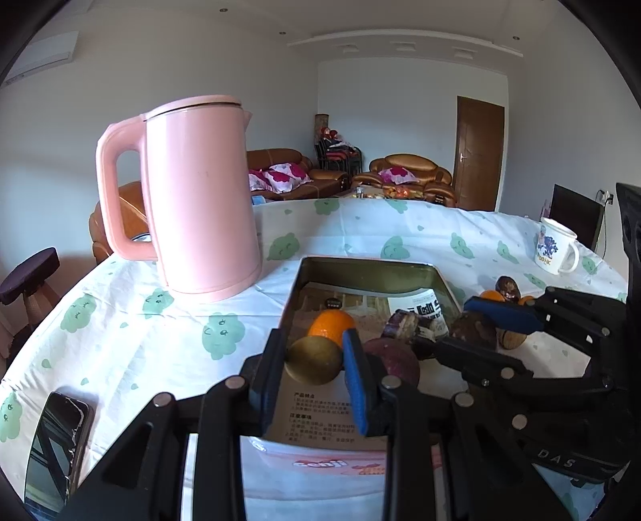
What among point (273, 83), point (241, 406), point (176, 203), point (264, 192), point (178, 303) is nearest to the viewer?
point (241, 406)

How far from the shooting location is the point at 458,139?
10.288 ft

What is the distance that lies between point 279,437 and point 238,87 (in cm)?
349.7

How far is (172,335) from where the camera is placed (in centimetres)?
21.6

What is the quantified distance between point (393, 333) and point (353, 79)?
485.7 cm

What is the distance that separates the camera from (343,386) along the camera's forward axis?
0.172 metres

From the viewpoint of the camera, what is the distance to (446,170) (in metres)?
3.216

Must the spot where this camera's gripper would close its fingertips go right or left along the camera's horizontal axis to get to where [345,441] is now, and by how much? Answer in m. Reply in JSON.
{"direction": "right", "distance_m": 0.021}

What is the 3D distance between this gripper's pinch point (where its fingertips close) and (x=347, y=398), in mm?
70

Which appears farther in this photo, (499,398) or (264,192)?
(264,192)

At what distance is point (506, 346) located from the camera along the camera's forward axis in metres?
0.187

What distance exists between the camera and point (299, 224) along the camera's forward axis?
0.394 metres

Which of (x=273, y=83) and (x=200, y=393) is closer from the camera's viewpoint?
(x=200, y=393)

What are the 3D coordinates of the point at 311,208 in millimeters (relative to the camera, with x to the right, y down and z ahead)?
(-3, -113, 409)

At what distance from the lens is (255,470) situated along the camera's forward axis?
114 mm

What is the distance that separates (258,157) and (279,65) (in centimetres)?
178.7

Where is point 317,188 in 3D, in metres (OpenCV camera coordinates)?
(0.041, -1.023, 2.808)

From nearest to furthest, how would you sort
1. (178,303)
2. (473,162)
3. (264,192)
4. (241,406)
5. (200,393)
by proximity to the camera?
(241,406)
(200,393)
(178,303)
(264,192)
(473,162)

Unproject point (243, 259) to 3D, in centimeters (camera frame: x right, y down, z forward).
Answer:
(-8.3, -1.8, 28.4)

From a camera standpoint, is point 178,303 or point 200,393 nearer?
point 200,393

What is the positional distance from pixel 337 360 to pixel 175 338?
181 mm

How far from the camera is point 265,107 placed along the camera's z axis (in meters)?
2.890

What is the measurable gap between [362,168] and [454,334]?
14.817ft

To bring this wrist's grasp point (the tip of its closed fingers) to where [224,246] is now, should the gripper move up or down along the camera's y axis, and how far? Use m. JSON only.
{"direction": "up", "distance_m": 0.065}

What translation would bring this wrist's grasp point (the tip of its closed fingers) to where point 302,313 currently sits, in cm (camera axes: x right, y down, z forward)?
(-1.1, 0.5, 11.8)

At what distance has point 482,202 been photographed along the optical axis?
3403mm

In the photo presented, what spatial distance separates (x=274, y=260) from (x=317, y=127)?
15.267 ft
